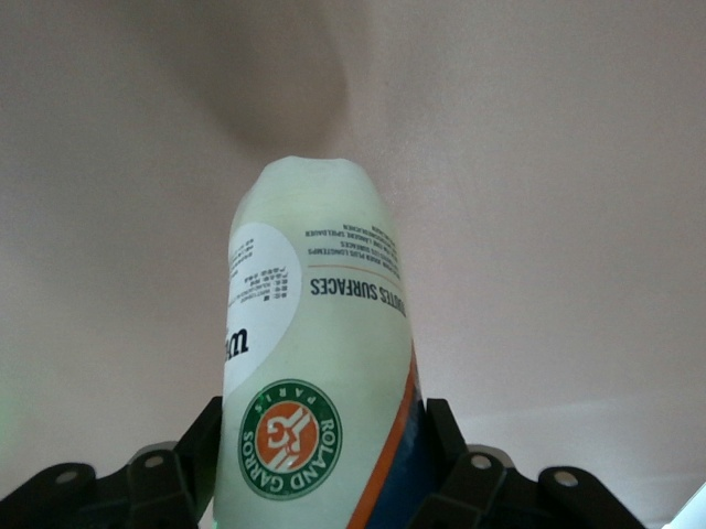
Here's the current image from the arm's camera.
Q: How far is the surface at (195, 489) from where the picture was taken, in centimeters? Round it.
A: 12 cm
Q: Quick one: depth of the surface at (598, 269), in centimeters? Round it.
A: 33 cm
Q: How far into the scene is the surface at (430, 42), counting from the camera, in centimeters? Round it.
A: 22 cm
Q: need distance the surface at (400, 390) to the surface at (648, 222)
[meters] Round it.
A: 0.28 m
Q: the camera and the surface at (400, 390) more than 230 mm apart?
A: no
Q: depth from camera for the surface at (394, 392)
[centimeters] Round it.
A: 12 cm
